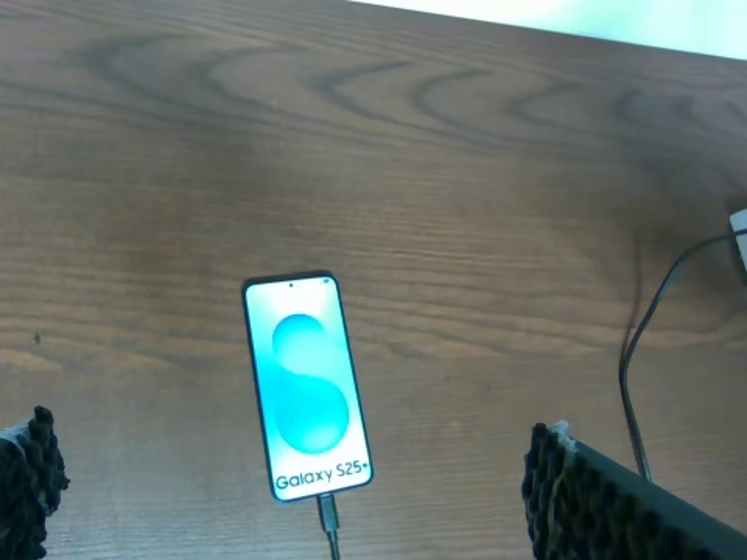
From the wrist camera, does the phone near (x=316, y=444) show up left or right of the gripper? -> right
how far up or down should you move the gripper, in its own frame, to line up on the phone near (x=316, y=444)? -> down by 19.1 cm
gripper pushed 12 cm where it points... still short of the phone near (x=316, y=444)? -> yep
